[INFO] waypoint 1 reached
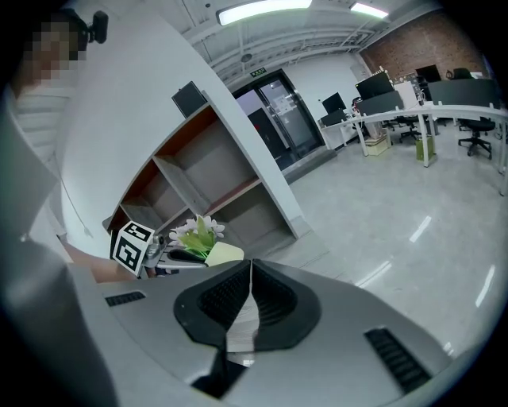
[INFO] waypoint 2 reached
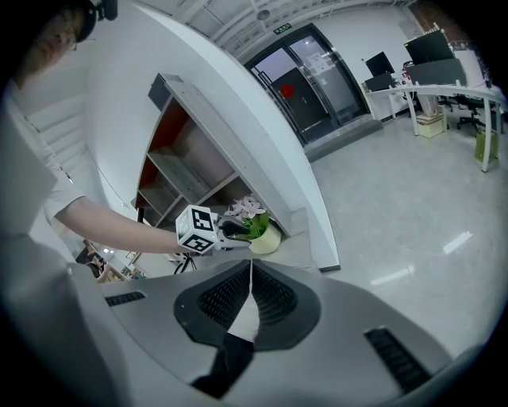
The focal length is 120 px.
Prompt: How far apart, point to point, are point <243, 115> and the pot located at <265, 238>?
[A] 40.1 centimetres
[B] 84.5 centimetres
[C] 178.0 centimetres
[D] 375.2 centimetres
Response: A

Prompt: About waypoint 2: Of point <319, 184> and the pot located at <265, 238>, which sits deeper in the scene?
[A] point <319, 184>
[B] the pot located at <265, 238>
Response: A

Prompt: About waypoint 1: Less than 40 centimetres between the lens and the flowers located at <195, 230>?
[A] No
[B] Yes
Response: B

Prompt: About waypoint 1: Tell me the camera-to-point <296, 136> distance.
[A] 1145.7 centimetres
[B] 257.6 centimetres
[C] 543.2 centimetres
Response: B

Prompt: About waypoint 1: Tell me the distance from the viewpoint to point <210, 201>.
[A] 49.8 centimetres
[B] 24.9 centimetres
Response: A

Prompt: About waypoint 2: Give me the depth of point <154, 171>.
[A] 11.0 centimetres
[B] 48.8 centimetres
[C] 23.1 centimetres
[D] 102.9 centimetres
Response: B

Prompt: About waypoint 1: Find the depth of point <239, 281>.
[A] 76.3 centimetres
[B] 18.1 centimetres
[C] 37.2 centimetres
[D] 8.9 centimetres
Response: D

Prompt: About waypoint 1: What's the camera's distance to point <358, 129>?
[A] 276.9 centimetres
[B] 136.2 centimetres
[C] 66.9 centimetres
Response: B

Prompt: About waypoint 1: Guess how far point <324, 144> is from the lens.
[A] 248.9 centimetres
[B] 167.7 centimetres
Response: A

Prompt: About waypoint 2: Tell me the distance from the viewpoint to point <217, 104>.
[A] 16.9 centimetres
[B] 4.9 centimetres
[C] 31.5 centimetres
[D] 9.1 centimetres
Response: C

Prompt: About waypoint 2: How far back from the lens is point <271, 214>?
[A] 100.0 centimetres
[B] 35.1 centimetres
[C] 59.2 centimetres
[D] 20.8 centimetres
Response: B

